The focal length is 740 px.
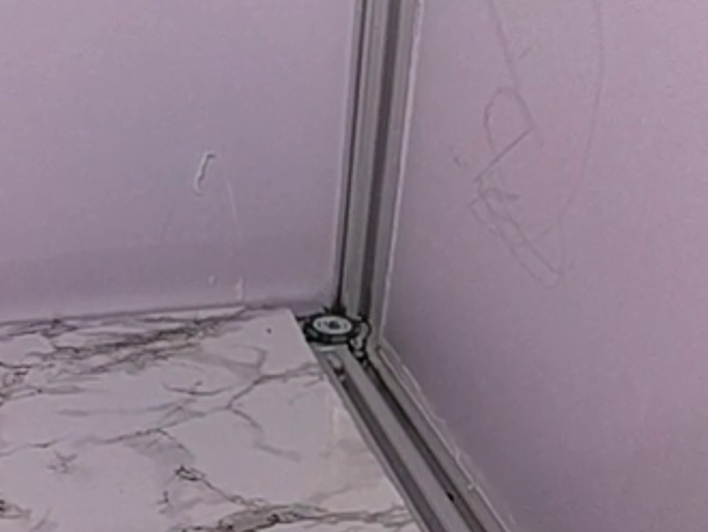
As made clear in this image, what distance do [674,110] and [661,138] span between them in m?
0.012

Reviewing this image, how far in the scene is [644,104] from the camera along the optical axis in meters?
0.271

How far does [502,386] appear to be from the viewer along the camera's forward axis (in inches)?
14.97

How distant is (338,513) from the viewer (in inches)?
12.33

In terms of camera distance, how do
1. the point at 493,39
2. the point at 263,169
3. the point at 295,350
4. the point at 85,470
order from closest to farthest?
the point at 85,470 → the point at 493,39 → the point at 295,350 → the point at 263,169

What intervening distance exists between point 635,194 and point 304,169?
27.4cm

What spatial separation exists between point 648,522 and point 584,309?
9.6 cm

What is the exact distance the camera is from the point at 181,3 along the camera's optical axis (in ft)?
1.434

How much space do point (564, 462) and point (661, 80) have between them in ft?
0.575

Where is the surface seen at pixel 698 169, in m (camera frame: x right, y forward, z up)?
(0.123, 0.246, 0.036)

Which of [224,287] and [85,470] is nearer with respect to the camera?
[85,470]

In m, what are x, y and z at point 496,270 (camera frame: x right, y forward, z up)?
(0.074, 0.384, -0.002)

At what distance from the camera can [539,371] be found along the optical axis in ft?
1.145

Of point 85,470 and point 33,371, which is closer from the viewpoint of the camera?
point 85,470

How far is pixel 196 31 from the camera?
0.447 meters

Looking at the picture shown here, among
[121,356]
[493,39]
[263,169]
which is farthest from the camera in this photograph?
[263,169]

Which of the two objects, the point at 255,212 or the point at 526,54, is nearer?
the point at 526,54

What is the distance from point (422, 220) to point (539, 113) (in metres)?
0.140

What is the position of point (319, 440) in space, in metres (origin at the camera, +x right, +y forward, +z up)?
(-0.017, 0.362, -0.087)

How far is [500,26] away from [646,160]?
0.131 metres

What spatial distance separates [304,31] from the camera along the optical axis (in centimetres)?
47.1

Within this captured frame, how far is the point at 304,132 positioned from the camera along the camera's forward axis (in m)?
0.498

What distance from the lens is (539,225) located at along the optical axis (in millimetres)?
347
